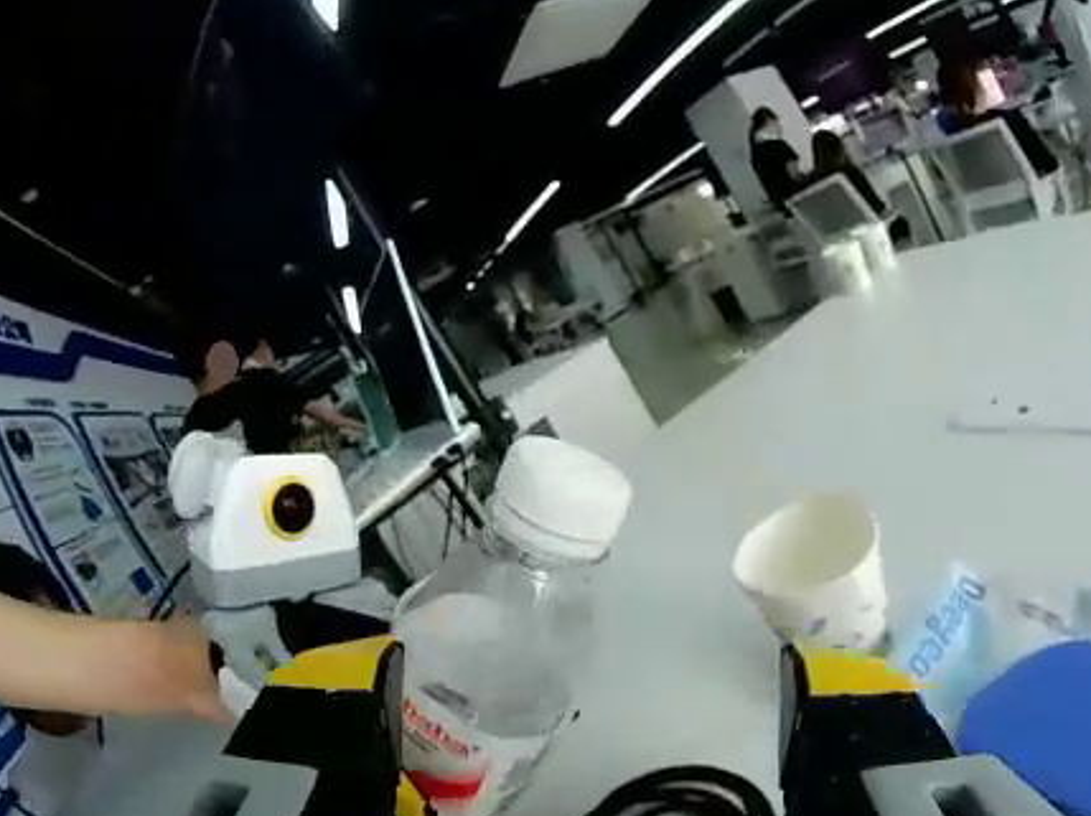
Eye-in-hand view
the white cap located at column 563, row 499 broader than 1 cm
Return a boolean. True
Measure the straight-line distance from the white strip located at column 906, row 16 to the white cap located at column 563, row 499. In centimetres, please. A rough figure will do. 541 cm
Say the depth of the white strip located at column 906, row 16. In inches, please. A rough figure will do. 122 in
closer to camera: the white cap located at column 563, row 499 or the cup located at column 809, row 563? The white cap
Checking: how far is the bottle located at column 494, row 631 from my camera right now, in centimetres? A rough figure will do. 12 cm
